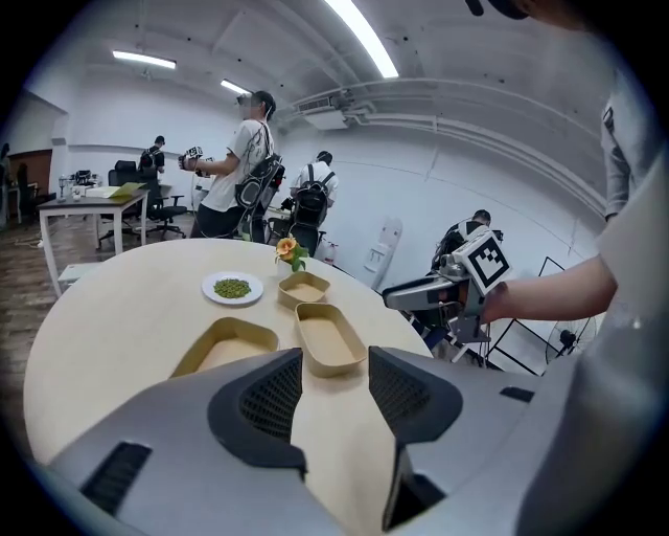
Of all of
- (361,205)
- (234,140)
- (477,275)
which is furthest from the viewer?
(361,205)

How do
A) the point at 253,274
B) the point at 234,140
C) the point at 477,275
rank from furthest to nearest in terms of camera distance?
the point at 234,140 → the point at 253,274 → the point at 477,275

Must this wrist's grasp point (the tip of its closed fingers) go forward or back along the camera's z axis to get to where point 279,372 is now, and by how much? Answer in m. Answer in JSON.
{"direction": "back", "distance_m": 0.028}

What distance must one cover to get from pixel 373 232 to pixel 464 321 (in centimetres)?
257.4

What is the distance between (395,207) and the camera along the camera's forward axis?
2.406 m

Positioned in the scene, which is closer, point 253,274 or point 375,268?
point 253,274

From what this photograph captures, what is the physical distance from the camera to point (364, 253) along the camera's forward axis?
2.708 meters

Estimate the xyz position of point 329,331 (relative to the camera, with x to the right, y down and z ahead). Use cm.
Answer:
(-0.9, 14.3, 35.7)

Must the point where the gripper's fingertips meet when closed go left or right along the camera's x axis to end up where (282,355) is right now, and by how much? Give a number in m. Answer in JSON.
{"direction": "left", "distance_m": 0.042}

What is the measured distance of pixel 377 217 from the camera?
2570mm

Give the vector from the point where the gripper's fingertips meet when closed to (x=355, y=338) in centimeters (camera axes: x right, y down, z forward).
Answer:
(3.8, 9.0, 20.5)

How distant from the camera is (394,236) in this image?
2279 mm

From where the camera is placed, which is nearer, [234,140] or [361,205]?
[234,140]

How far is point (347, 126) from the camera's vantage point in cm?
260.9

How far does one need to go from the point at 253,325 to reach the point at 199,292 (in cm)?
19.8

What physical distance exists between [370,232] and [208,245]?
2.454 m

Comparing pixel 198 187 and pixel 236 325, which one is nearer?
pixel 236 325

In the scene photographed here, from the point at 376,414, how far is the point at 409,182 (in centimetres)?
290.6

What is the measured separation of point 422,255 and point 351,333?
233.8 cm

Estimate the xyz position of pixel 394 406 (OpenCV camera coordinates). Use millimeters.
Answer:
(37, 83, 75)

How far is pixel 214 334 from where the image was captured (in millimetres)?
215

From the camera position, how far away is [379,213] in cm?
254.8

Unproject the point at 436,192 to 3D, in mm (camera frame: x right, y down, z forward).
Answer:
(1590, -1217, 2045)

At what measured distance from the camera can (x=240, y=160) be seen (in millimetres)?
793

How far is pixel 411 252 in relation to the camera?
2318 mm

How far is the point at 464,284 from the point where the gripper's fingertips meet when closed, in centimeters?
18.8

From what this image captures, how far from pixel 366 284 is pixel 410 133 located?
284.0 cm
